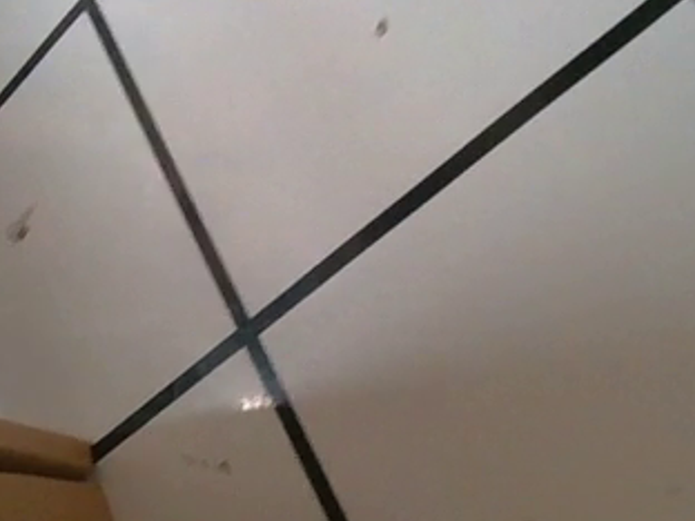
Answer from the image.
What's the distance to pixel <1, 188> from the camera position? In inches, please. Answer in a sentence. The distance between the lens and pixel <1, 188> is 8.8 inches.
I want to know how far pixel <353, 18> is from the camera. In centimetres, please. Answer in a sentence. Pixel <353, 18> lies at roughly 17.3 centimetres from the camera.
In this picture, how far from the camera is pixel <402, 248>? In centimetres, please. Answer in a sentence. The camera sees pixel <402, 248> at a depth of 16.1 centimetres.
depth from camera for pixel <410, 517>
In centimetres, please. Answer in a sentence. The z-distance from the camera to pixel <410, 517> is 15.3 centimetres.
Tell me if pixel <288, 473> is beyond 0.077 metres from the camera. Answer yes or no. yes
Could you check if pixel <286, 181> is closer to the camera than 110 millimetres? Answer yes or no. no
